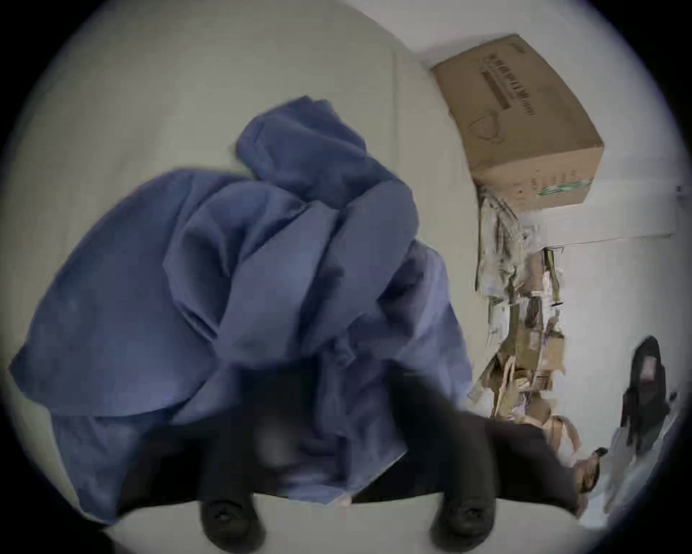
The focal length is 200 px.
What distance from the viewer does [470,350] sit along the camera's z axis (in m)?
0.387

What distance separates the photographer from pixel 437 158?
0.313 meters

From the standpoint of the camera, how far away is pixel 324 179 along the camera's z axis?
0.131 meters

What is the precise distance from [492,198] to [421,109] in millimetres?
361

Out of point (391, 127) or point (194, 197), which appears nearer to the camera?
point (194, 197)

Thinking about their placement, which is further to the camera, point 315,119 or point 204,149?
point 315,119

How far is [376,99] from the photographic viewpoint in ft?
0.684

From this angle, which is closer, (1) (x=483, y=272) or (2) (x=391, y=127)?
(2) (x=391, y=127)

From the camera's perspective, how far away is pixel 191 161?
0.292ft

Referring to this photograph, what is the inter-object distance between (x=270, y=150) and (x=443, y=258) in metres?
0.273

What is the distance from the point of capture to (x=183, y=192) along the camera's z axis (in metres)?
0.087

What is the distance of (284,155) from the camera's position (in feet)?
0.402

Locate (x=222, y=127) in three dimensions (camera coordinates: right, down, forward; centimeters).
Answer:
(-8.5, -10.3, 9.8)

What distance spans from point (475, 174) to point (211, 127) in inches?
26.63

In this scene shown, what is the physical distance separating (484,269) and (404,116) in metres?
0.384

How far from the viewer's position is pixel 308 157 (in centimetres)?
12.7

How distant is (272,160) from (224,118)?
0.170 ft

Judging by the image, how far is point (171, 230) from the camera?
85 millimetres

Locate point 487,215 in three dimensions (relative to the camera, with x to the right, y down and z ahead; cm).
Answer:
(39.9, -17.8, 47.6)

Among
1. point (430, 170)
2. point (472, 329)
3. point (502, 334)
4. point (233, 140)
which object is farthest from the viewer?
point (502, 334)

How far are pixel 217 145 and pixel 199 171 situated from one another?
0.93 inches

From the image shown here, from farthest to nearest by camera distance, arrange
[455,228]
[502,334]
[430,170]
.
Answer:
[502,334], [455,228], [430,170]

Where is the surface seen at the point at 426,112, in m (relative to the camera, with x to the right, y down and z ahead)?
(0.172, -0.354, 0.322)
